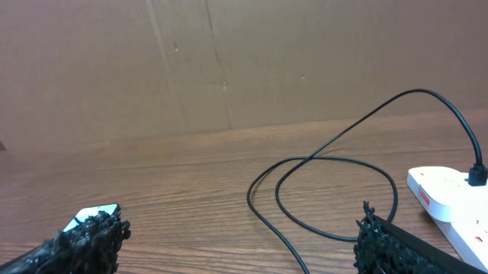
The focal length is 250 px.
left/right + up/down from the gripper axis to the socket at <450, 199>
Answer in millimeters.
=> Go 216 mm right and 95 mm down.
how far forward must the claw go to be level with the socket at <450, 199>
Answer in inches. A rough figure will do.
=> Roughly 5 in ahead of the tips.
